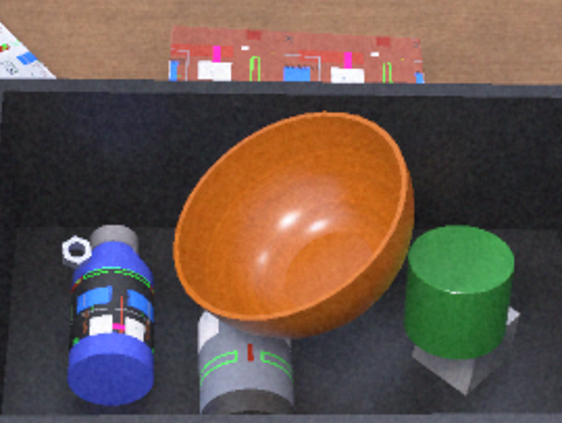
1. What's the depth to the bottle near [111, 321] (inches)?
34.2 inches
2. Measure the straight-line distance from point [163, 34] to the bottle near [111, 321]. Give it in inches.
12.8 inches
3. How much distance separates the camera from the bowl near [298, 226] (inches)?
35.7 inches
4. Which is closer to the camera if you compare point [436, 153] and point [163, 34]?
point [436, 153]
5. Give me the range from the camera to point [560, 142]. Give it in inches.
37.6 inches
6. Would you say point [242, 319] lies more than 13 inches from where the camera is? Yes or no?
yes
7. Depth of point [315, 359] from the viewer (inches)?
36.3 inches
